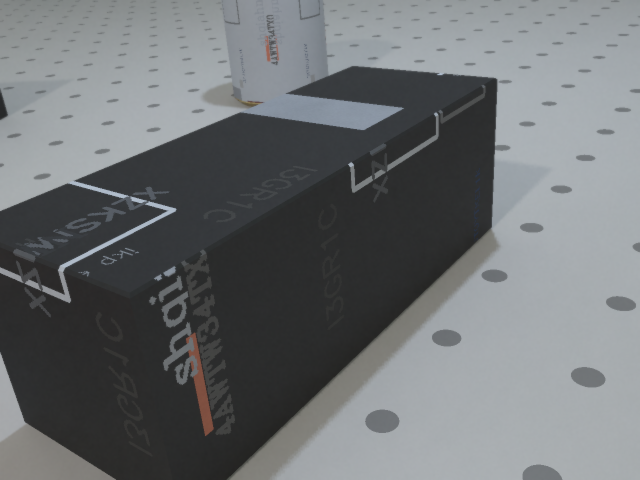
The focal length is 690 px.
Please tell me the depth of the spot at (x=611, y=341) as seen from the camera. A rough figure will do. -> 226 millimetres
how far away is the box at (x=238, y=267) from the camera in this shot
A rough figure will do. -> 170 millimetres
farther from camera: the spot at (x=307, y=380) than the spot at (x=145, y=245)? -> yes
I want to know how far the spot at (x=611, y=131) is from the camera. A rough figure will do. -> 406 millimetres
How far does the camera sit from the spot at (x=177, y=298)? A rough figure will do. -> 155 millimetres
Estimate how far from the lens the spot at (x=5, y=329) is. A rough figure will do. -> 190 millimetres
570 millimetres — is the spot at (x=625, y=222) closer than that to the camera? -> yes
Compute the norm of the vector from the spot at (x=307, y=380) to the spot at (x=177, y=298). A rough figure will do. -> 66 millimetres
